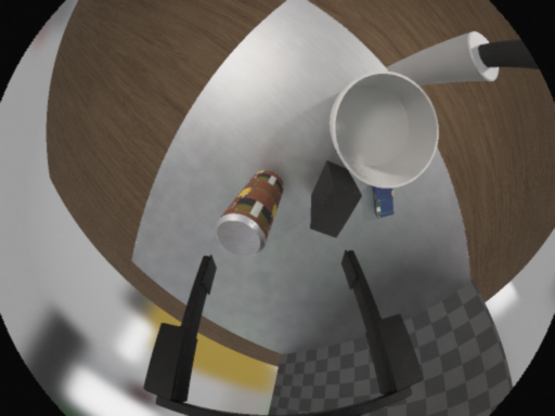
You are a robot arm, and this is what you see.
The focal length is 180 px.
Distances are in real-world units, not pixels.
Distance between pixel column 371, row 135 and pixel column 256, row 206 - 181 millimeters
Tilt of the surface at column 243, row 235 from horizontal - 0 deg
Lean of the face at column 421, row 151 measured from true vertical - 2 deg
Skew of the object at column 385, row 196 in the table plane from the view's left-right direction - 70 deg
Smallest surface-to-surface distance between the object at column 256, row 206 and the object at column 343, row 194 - 43 millimeters
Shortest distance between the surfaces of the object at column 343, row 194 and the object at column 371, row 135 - 9 millimeters
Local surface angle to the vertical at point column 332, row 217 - 90 deg
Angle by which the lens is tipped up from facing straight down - 31 deg
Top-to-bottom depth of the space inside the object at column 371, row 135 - 65 millimeters
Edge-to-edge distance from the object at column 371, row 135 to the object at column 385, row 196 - 23 millimeters
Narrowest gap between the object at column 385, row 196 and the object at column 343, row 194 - 45 millimeters
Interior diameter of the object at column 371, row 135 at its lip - 124 millimeters
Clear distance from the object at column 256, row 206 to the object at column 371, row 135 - 90 millimeters
